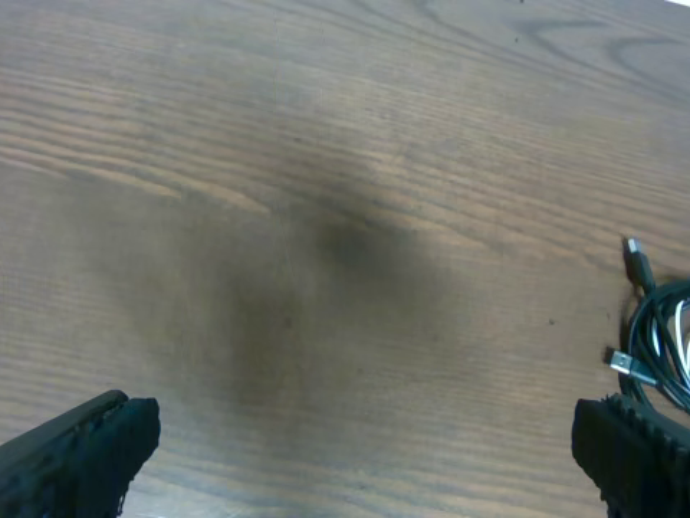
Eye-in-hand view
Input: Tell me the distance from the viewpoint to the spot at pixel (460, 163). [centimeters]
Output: Close to 37.0 cm.
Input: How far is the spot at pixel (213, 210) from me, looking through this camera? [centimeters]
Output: Looks like 32.7 cm.
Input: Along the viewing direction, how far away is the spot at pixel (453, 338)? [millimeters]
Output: Estimated at 311 mm.
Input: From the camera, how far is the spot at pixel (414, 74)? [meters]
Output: 0.401 m.
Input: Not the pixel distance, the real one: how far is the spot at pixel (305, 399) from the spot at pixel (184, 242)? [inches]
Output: Approximately 5.1 in.
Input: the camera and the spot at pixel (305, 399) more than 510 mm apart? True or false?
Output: false
